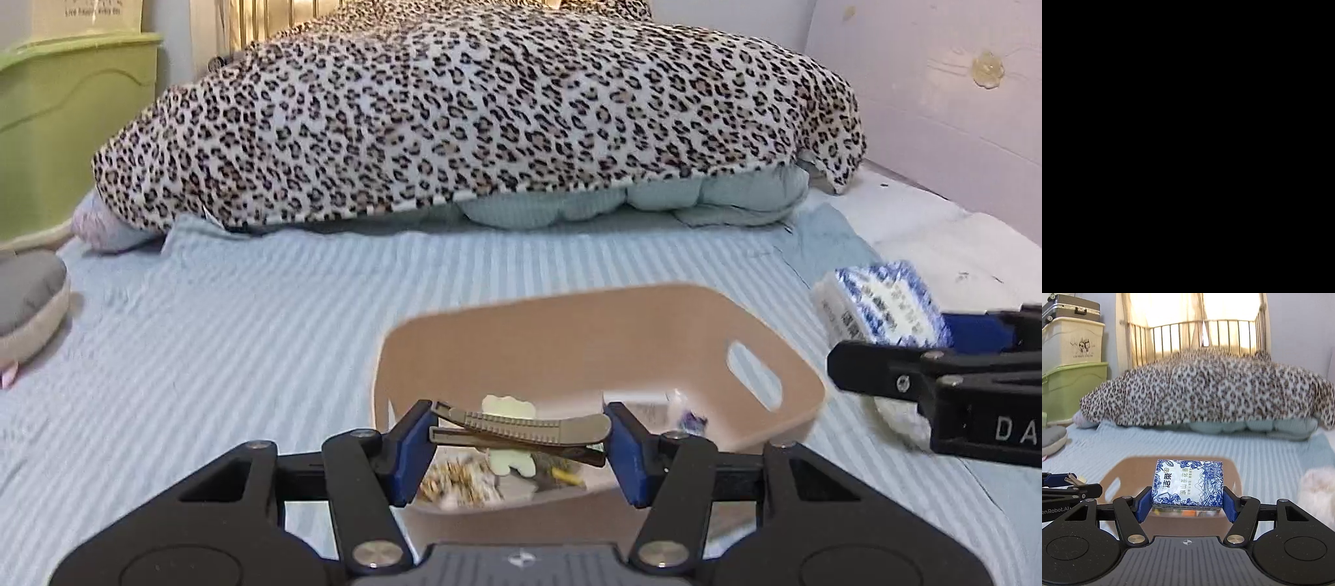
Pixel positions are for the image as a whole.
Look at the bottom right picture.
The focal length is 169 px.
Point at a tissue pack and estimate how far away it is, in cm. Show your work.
Position in the image: (1188, 483)
Edges: (1152, 483), (1223, 486)
Apparent size = √((1223 − 1152)² + (486 − 483)²) = 71 px
Physical size ≈ 5.4 cm
Depth = focal length × physical size ÷ apparent size = 169 × 5.4 ÷ 71 = 12.9 cm
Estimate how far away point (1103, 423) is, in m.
0.928
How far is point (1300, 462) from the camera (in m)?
0.542
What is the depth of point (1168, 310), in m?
1.529
